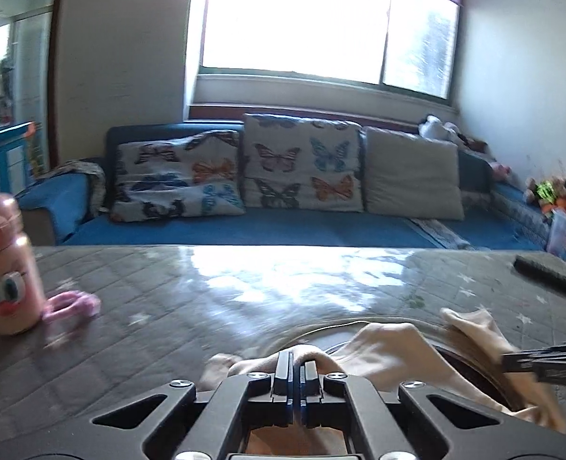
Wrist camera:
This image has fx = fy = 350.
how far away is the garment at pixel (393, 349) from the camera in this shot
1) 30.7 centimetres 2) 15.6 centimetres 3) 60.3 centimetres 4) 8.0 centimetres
1) 30.7 centimetres
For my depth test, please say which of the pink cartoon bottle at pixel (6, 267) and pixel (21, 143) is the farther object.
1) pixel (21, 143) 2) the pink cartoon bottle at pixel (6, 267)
1) pixel (21, 143)
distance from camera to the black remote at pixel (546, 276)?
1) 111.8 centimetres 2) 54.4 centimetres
2) 54.4 centimetres
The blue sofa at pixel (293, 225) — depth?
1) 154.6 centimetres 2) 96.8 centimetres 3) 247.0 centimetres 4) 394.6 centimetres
1) 154.6 centimetres
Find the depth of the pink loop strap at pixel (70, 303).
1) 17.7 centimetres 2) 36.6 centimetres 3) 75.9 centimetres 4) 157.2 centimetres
2) 36.6 centimetres
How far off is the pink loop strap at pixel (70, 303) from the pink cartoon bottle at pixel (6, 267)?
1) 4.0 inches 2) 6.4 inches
1) 4.0 inches
